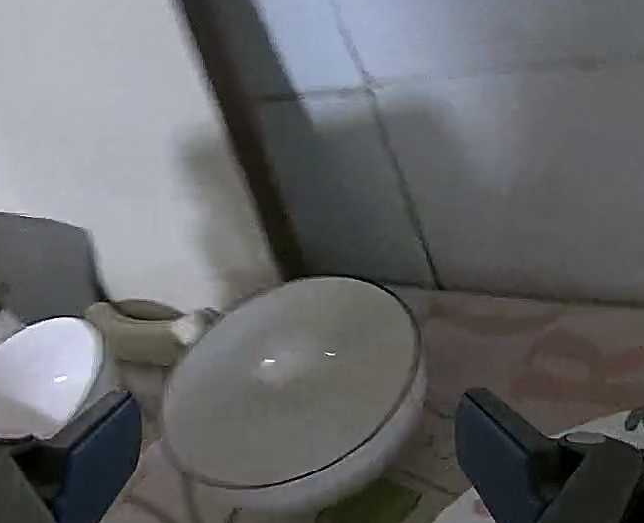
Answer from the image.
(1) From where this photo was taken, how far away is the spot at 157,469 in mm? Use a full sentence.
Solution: From the lens, the spot at 157,469 is about 367 mm away.
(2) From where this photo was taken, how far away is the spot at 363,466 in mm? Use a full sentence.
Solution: From the lens, the spot at 363,466 is about 286 mm away.
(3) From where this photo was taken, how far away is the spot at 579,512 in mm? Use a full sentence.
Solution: From the lens, the spot at 579,512 is about 76 mm away.
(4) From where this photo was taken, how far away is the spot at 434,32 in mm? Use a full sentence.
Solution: From the lens, the spot at 434,32 is about 311 mm away.
